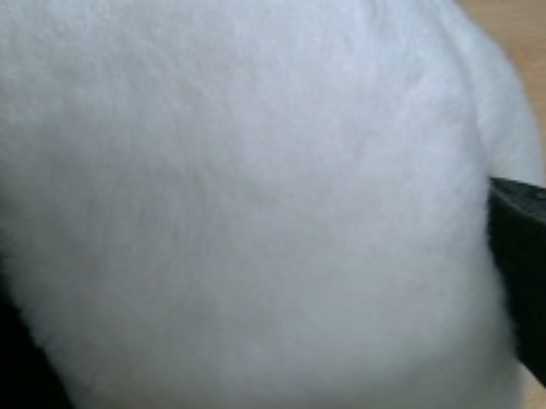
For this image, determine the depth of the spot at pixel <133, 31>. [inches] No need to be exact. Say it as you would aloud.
three inches
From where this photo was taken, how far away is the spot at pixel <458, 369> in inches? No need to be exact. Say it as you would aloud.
three inches
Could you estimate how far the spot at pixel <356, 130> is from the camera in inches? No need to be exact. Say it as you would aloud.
three inches
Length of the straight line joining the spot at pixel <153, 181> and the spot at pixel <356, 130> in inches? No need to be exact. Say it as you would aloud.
one inch
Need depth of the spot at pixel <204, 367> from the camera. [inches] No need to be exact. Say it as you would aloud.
three inches
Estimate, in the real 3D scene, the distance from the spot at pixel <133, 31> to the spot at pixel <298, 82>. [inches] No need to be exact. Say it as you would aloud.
one inch
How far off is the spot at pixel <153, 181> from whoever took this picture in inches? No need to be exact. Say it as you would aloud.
three inches
